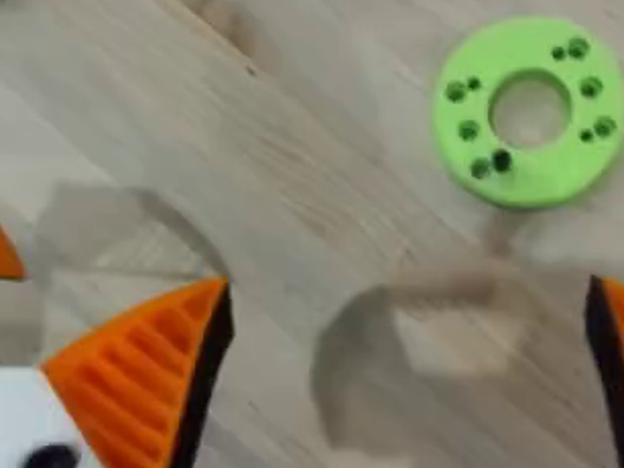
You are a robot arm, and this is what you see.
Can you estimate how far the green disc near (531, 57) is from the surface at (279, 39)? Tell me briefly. 0.128 meters or so.
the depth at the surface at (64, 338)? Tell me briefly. Approximately 0.400 meters.
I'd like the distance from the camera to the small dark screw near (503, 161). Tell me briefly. I'd estimate 0.338 meters.
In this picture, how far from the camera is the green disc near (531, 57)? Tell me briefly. Close to 0.337 meters.
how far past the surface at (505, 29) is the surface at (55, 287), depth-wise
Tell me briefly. It's 0.059 meters farther away.
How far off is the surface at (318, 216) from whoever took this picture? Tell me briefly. About 0.373 meters.
